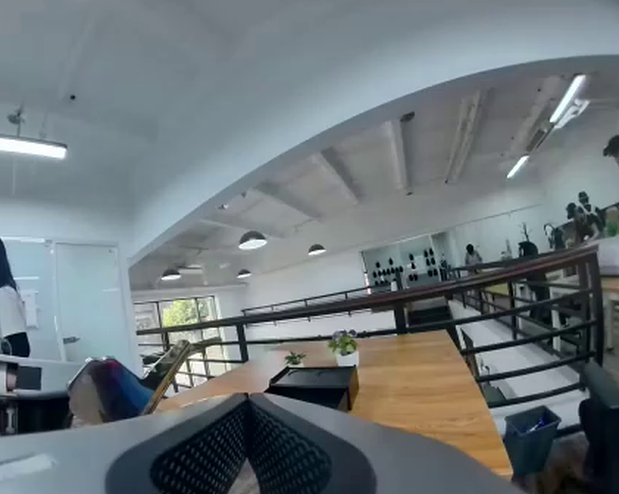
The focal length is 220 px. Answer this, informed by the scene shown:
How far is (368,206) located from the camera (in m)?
6.751

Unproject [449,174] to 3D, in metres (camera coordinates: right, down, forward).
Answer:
(3.567, -1.898, 5.484)

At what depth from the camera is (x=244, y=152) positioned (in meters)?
1.877

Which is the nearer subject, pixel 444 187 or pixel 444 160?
pixel 444 160

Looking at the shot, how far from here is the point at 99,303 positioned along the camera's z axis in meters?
2.120

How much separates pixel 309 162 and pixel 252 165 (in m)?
3.028

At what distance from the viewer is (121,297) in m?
2.434

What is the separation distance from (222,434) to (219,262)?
7.653 metres

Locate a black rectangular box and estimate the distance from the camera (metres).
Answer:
[315,385], 0.537 metres

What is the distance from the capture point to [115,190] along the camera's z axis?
282.1 centimetres

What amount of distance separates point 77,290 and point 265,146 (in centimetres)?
299.1

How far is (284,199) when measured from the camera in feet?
17.961

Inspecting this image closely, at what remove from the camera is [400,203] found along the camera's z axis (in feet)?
21.224

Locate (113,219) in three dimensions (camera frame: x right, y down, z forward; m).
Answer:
(-3.003, -0.567, 2.685)

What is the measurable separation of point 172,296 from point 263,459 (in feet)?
22.383

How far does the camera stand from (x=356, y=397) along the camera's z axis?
1.833ft

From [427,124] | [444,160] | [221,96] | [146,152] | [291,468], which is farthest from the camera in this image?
[444,160]

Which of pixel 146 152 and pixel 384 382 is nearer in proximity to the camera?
pixel 384 382
